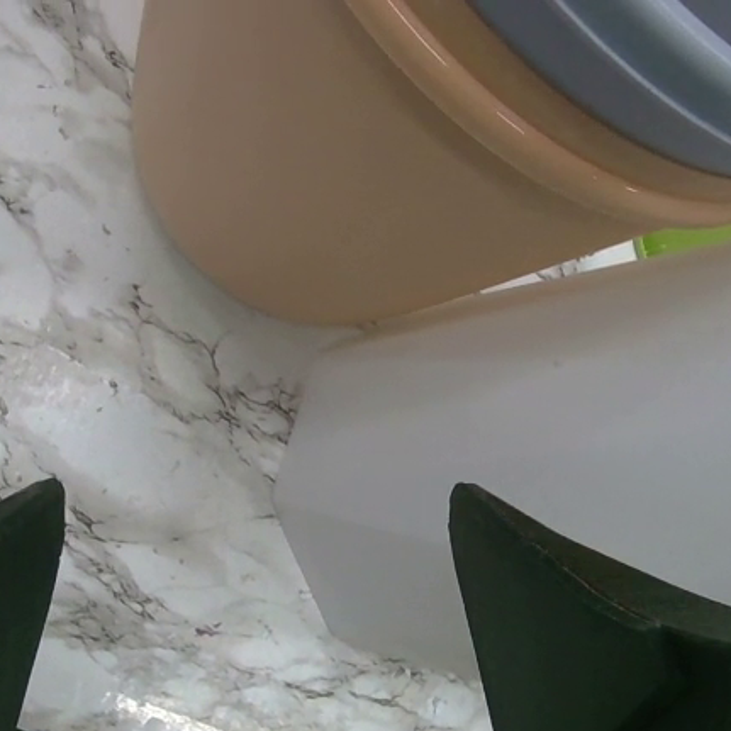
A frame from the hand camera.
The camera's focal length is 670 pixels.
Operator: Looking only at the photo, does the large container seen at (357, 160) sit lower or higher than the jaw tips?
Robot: higher
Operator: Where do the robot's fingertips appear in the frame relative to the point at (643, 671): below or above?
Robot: above
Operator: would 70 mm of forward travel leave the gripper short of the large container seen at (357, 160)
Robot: yes
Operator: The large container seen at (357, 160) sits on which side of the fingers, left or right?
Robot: right
